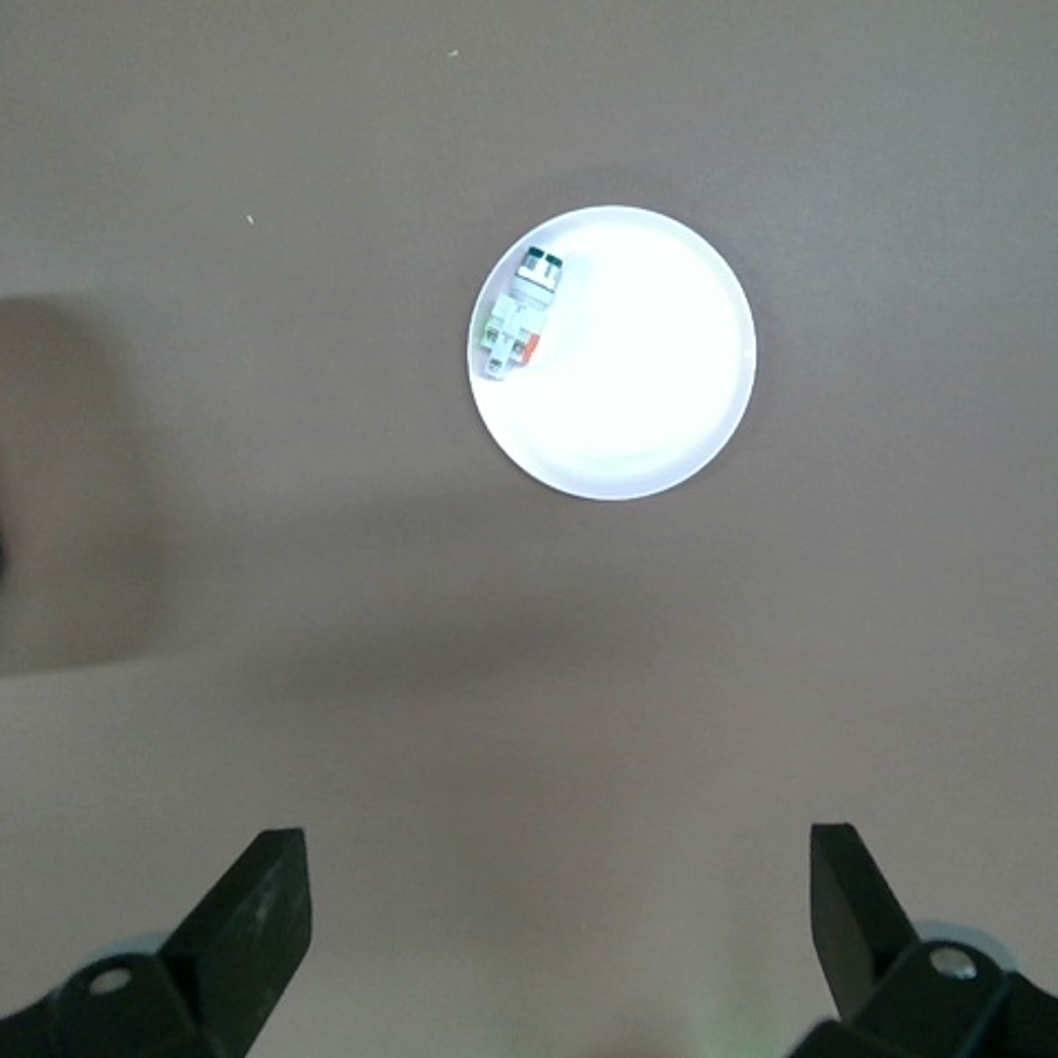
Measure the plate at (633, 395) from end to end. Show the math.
Physical size ≈ 18.7 cm
Endpoints: (611, 206), (611, 499)
Size in pixels = 499 − 206 = 293 px
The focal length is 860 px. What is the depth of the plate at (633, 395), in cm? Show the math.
Distance from the camera = focal length × physical size ÷ size in pixels = 860 × 18.7 ÷ 293 = 54.9 cm
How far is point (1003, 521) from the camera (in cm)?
57.7
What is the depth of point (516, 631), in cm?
60.0
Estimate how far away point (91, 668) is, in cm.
61.4
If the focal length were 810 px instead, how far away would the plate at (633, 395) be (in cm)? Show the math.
Distance from the camera = focal length × physical size ÷ size in pixels = 810 × 18.7 ÷ 293 = 51.7 cm
